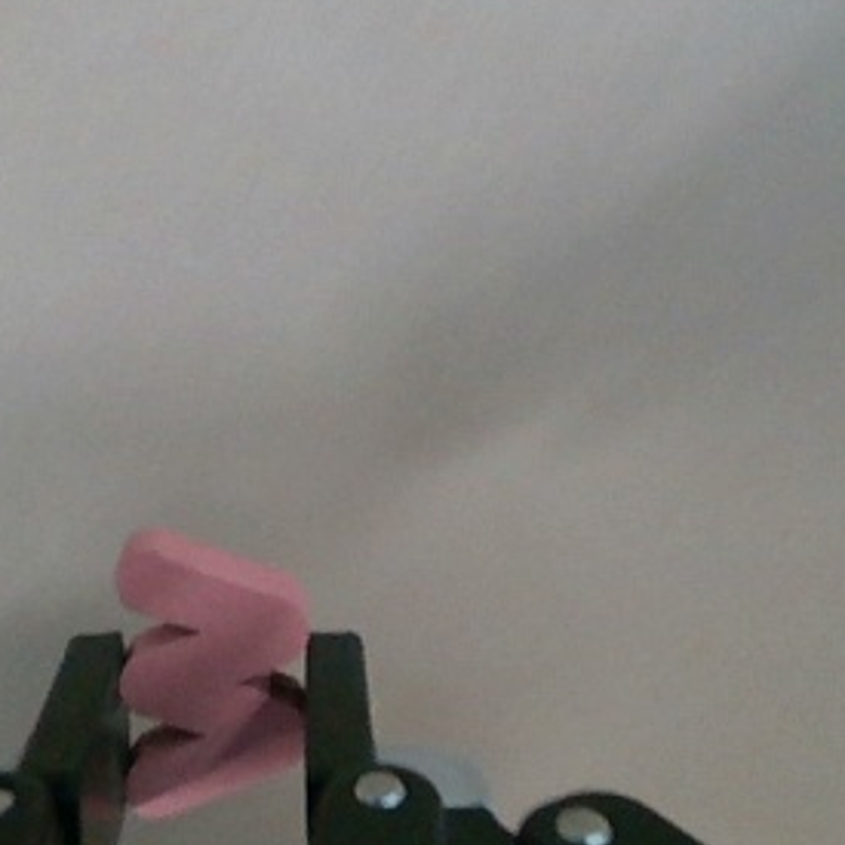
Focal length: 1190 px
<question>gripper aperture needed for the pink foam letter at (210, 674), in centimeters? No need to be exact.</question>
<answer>Close to 2 cm.</answer>
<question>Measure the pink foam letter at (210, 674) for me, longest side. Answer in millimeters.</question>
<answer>Around 33 mm long.</answer>
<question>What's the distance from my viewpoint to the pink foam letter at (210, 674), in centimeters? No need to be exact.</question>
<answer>The pink foam letter at (210, 674) sits about 15 cm away.</answer>
